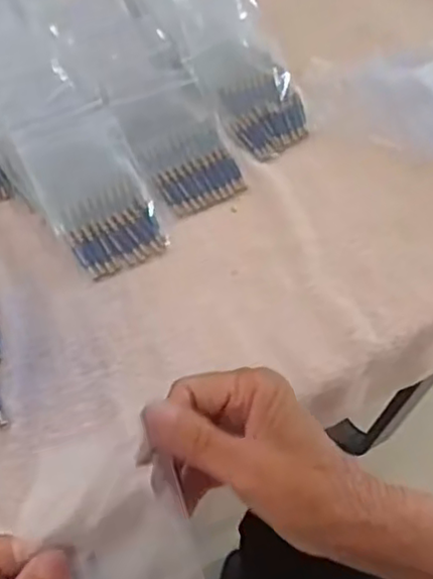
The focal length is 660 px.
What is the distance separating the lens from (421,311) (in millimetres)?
465

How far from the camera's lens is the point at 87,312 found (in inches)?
17.48

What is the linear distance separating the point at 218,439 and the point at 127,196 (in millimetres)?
253

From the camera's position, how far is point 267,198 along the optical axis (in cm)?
51.2

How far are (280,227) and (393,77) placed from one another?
18.3 centimetres

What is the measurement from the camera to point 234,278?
47.3cm

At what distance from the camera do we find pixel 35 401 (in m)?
0.40

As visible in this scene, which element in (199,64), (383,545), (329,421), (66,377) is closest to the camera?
(383,545)

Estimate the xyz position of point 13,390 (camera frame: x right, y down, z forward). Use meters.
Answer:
(-0.129, 0.064, 0.404)

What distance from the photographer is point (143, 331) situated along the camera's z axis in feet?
1.45

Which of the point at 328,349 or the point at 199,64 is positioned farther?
the point at 199,64

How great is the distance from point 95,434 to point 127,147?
226 millimetres

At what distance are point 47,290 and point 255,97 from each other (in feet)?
0.80

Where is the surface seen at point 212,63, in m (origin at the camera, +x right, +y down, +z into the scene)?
(-0.004, -0.182, 0.551)

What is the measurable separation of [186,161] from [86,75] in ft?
0.33

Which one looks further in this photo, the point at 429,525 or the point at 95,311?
the point at 95,311

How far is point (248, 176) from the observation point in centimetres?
52.0

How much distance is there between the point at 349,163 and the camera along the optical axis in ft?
1.76

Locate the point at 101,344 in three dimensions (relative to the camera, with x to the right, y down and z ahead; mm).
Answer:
(-77, 36, 432)

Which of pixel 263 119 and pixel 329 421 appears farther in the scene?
pixel 263 119

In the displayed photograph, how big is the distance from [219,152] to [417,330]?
0.20m

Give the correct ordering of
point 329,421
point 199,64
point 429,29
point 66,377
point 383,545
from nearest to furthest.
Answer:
point 383,545 < point 66,377 < point 329,421 < point 199,64 < point 429,29

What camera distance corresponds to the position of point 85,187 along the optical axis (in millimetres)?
481
